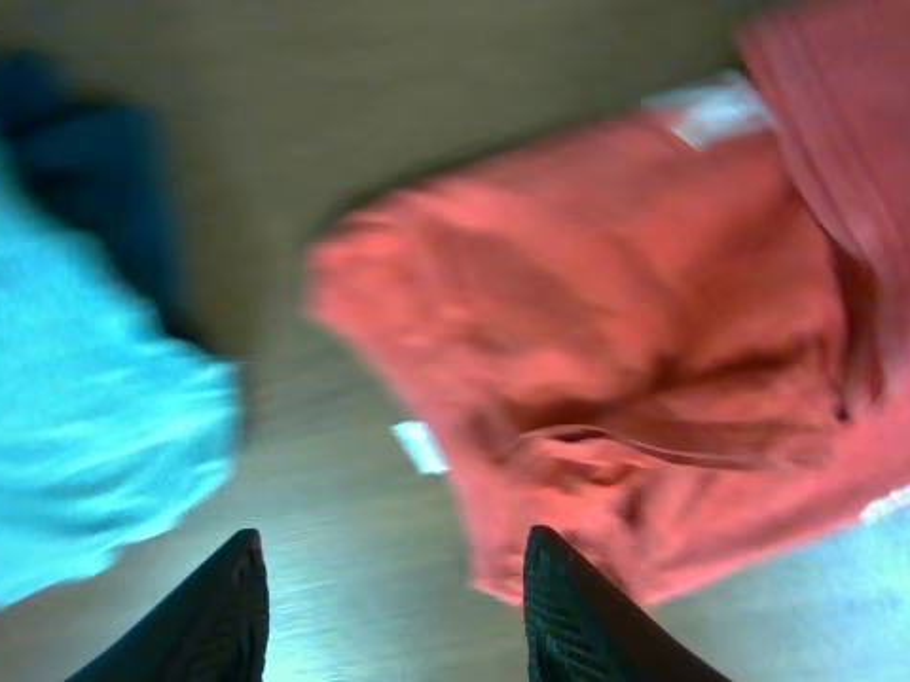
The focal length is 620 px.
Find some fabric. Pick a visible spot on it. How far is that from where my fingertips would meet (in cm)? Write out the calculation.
Where the fingertips would meet: at (394, 559), depth ~ 9.5 cm
Fabric: at (581, 294), depth ~ 31.0 cm
Ahead = object depth - fingertip depth = 31.0 - 9.5 = 21.5 cm
Right of the fingertips ~ 9.2 cm
Down from the fingertips ~ -5.8 cm
Straight-line distance = sqrt(ahead**2 + right**2 + down**2) = sqrt(21.5**2 + 9.2**2 + (-5.8)**2) = 24.1 cm
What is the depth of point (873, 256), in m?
0.27
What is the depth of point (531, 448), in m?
0.33
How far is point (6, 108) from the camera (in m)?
0.32
